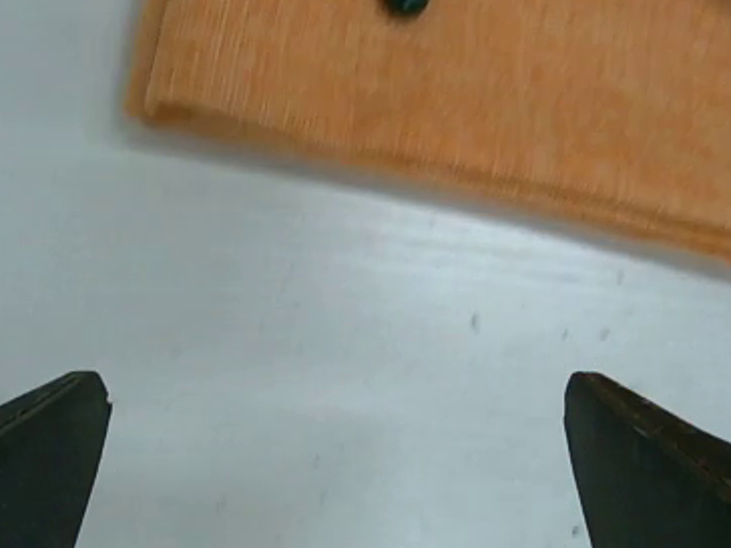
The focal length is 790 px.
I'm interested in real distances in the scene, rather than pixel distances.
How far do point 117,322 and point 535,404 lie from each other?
0.415ft

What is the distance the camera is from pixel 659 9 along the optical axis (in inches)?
9.78

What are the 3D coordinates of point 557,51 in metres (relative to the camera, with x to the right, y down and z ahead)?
(0.057, -0.067, 0.236)

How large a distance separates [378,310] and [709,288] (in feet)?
0.368

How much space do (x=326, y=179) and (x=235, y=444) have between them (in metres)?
0.081

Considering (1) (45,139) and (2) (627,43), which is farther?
(2) (627,43)

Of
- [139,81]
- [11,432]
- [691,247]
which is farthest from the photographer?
[691,247]

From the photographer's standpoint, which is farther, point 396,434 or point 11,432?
point 396,434

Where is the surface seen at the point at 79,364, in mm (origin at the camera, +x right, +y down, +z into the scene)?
(-79, 25, 217)

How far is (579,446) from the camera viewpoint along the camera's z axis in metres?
0.141

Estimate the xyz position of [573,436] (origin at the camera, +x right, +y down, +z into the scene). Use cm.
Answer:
(3.9, 3.0, 14.4)

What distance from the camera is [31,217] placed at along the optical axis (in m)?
0.217

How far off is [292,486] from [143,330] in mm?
62

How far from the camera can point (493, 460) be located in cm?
23.7

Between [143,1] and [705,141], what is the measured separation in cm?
17.3

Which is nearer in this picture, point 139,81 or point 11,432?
point 11,432

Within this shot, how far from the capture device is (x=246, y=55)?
0.199 metres

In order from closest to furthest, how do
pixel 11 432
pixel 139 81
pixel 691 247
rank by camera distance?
pixel 11 432, pixel 139 81, pixel 691 247

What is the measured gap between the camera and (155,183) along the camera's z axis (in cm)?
22.5

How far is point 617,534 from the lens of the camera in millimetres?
118

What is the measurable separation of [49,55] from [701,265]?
0.690 feet

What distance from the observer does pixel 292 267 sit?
0.230 metres

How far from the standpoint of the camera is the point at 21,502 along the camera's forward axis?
0.110 meters
